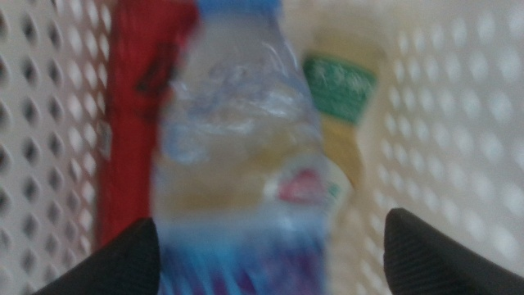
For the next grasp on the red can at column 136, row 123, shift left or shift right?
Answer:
left
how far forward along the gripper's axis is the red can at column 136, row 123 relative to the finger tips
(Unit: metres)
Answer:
0.107m
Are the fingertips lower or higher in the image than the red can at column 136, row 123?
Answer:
lower
